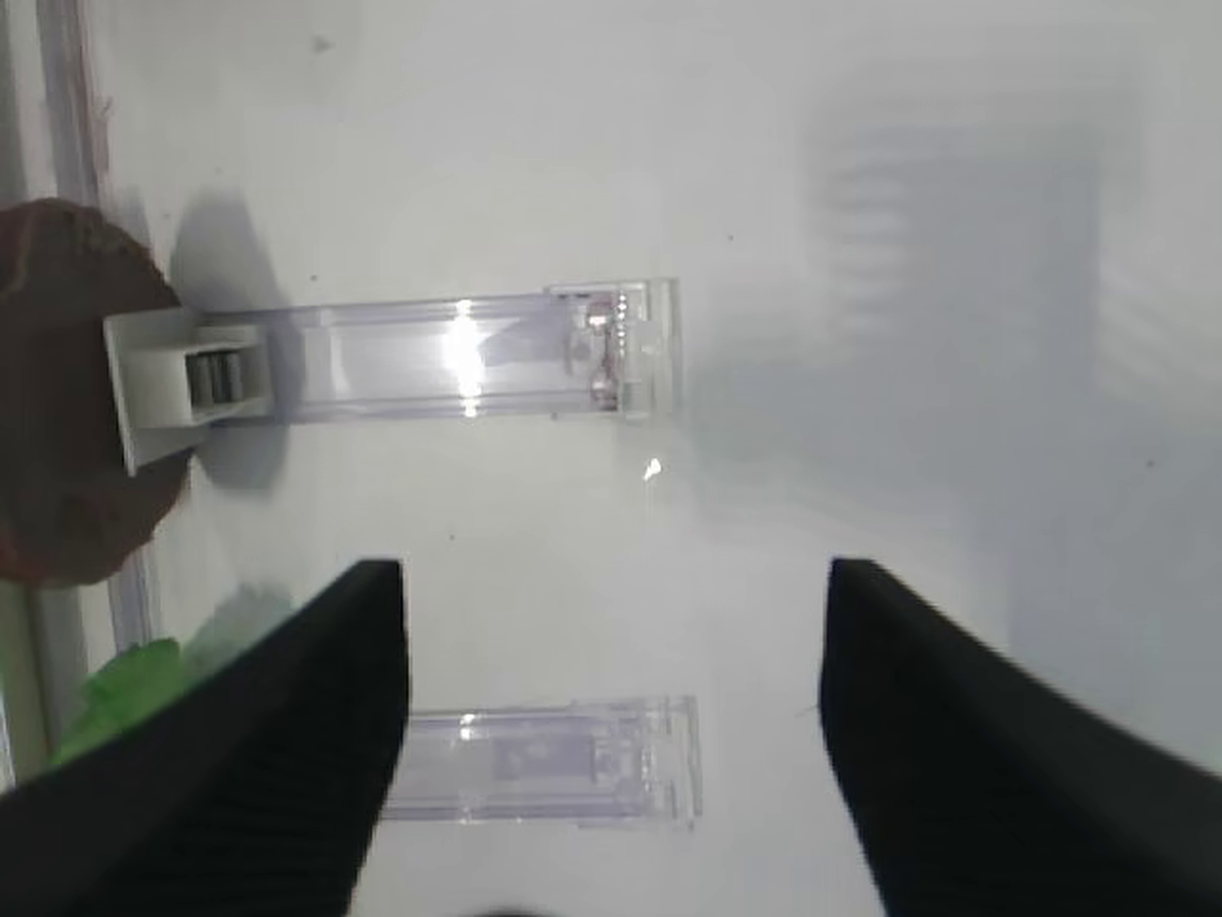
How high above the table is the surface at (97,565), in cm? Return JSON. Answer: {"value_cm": 5.9}
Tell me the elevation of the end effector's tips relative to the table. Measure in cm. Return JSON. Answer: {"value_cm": 14.9}
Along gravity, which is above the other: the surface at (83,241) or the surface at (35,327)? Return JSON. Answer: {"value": "surface at (35,327)"}
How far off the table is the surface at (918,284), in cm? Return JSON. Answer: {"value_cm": 0.0}
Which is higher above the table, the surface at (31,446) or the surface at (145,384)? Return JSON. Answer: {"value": "surface at (31,446)"}
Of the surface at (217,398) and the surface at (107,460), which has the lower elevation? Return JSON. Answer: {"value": "surface at (217,398)"}
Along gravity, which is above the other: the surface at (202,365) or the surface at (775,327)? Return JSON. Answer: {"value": "surface at (202,365)"}
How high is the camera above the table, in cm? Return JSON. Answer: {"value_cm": 26.5}
